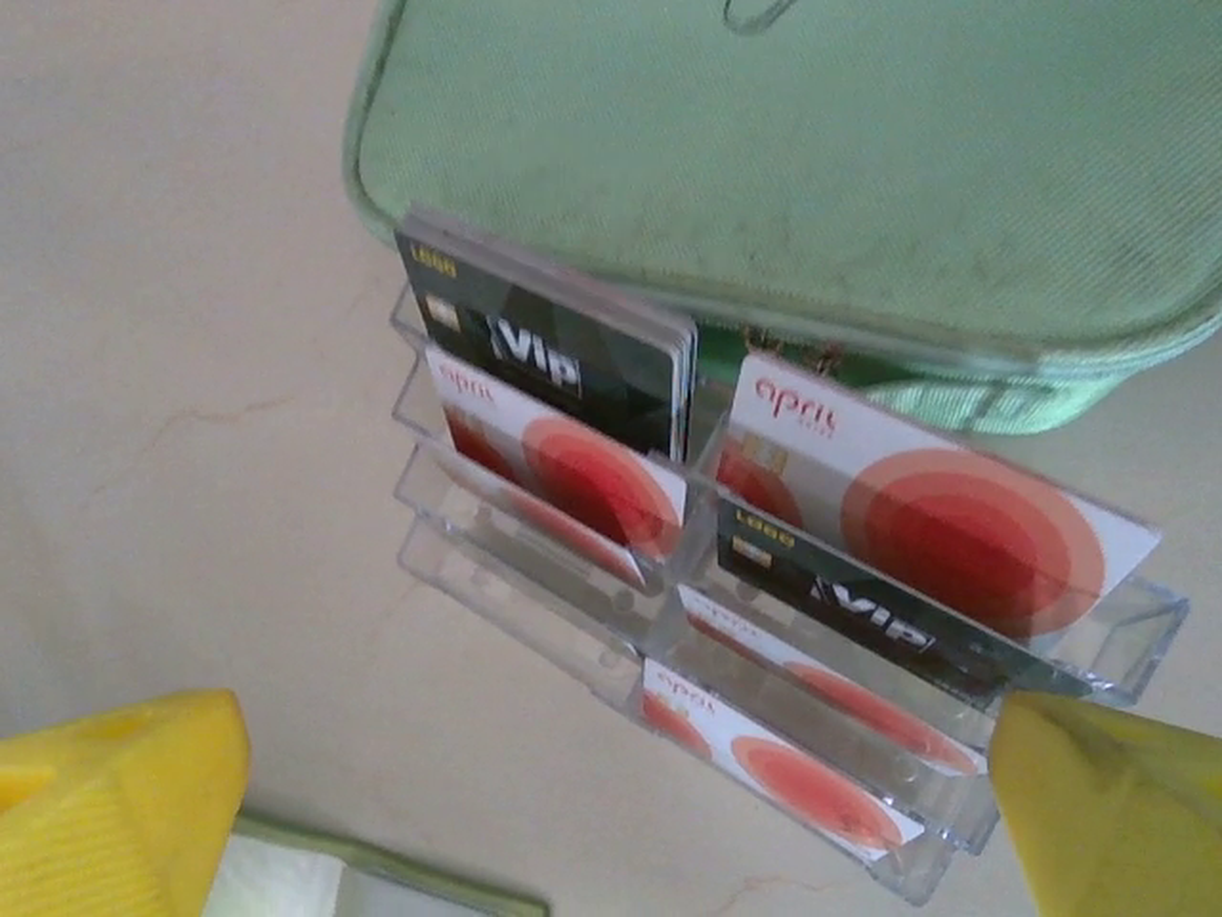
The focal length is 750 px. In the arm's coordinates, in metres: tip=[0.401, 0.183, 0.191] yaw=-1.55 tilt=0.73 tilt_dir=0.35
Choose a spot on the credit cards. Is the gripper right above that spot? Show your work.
Credit cards: at (573, 478)
Where the gripper would land: (758, 659)
Offset right in the image ≈ -0.043 m
Offset up in the image ≈ 0.053 m
Image right, in the arm's axes = (cos(yaw), sin(yaw)) = (cos(-1.55), sin(-1.55)) = (0.021, -1.000)
Image up, in the arm's axes = (-sin(yaw), cos(yaw)) = (1.000, 0.021)
Move = offset right × image right + offset up × image up = -0.043 × (0.021, -1.000) + 0.053 × (1.000, 0.021) = (0.052, 0.044) m
New position = tip + move = (0.401, 0.183) + (0.052, 0.044) = (0.453, 0.227) m
Length of the move = √(0.052² + 0.044²) = 0.068 m
Lined up (within 0.02 m)? 0.068 ≥ 0.02, so no
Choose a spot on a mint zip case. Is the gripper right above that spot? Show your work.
Mint zip case: at (800, 172)
Where the gripper would land: (758, 659)
Offset right in the image ≈ 0.025 m
Offset up in the image ≈ 0.129 m
Image right, in the arm's axes = (cos(yaw), sin(yaw)) = (cos(-1.55), sin(-1.55)) = (0.021, -1.000)
Image up, in the arm's axes = (-sin(yaw), cos(yaw)) = (1.000, 0.021)
Move = offset right × image right + offset up × image up = 0.025 × (0.021, -1.000) + 0.129 × (1.000, 0.021) = (0.130, -0.022) m
New position = tip + move = (0.401, 0.183) + (0.130, -0.022) = (0.531, 0.161) m
Length of the move = √(0.130² + (-0.022)²) = 0.132 m
Lined up (within 0.02 m)? 0.132 ≥ 0.02, so no
